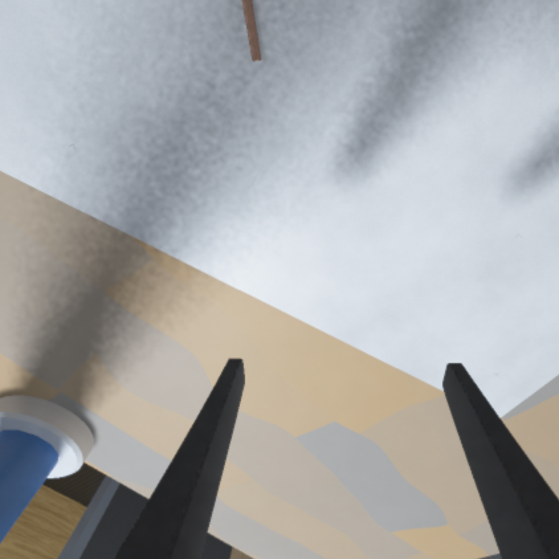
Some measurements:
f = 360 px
Q: Which direction and how far sideways to align the fingertips with the drill bit at (251, 23), in meters? A rough figure will do.
A: left: 0.04 m
Q: how far is the drill bit at (251, 23) in front of gripper along the direction its pointing
Use meters. A rough figure will do.
A: ~0.08 m
